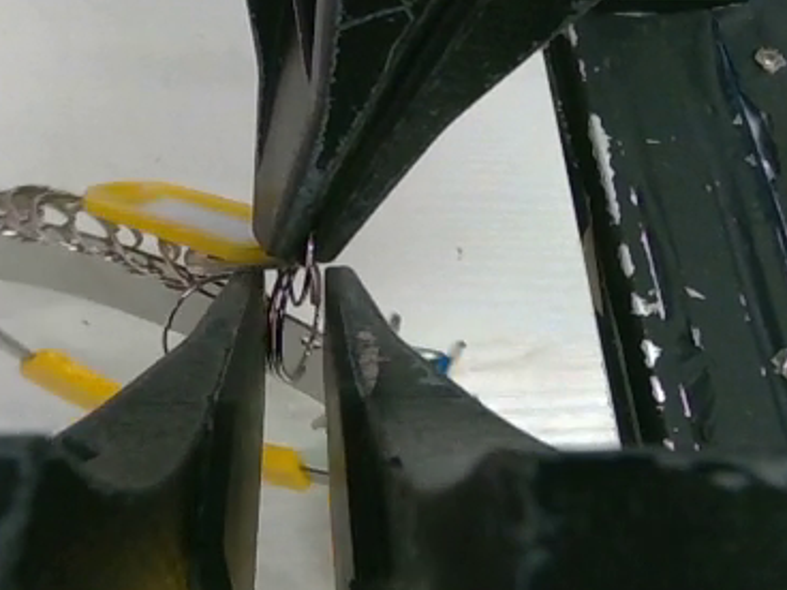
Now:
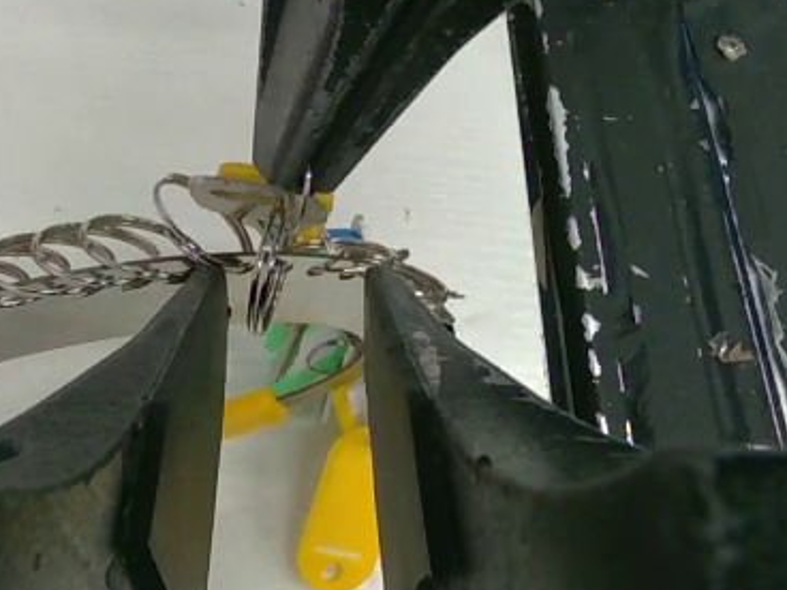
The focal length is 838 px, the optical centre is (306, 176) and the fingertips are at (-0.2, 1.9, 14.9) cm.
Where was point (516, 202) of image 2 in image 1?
[566, 231]
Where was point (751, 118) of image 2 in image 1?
out of view
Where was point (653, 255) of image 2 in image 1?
[708, 276]
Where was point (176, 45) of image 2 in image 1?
[221, 105]
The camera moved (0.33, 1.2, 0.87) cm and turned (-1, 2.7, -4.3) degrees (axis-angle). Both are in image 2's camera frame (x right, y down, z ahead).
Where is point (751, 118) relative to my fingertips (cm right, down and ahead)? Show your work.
Match in image 1: out of view, so can't triangulate
Depth ≈ 31.7 cm
Right of the camera ≈ 17.0 cm
Down from the camera ≈ -2.2 cm
Offset = (right, down, depth) - fingertips = (17.0, -2.2, 31.7) - (-0.2, 1.9, 14.9) = (17.2, -4.1, 16.8) cm
Between the fingers? no
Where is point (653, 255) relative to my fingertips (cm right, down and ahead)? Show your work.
Match in image 1: (708, 276)
Lens distortion: small
Corrected for the turn = (708, 276) rotated by (1, -2.7, 4.3) degrees = (652, 287)
Disparity in y = 287 - 255 = 32 px
Pixels from centre = 287 - 176 = 111 px
Depth = (focal length × move down - pixels from centre × move ahead) / disparity = (838 × 1.2 - 111 × 0.87) / 32 = (1005.6 - 96.57) / 32 = 909.03 / 32 = 28.4 cm
Right of the camera = (x - centre x) × depth / focal length = (653 - 306) × 28.4 / 838 = 11.8 cm
Down from the camera = (y - centre y) × depth / focal length = (255 - 176) × 28.4 / 838 = 2.7 cm
Offset = (right, down, depth) - fingertips = (11.8, 2.7, 28.4) - (-0.2, 1.9, 14.9) = (12.0, 0.8, 13.5) cm
Between the fingers? no
